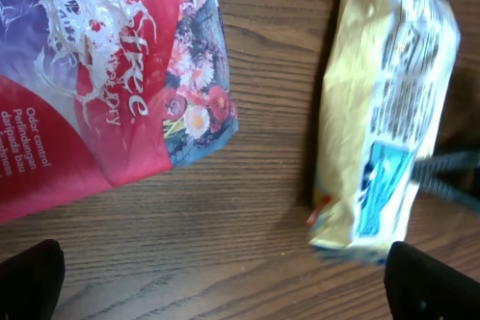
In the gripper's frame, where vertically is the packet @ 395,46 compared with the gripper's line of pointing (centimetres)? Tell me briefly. Nudge it 4.1 centimeters up.
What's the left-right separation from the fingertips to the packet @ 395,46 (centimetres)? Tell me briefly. 11.8 centimeters to the right.
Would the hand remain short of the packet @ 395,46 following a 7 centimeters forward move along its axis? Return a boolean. true
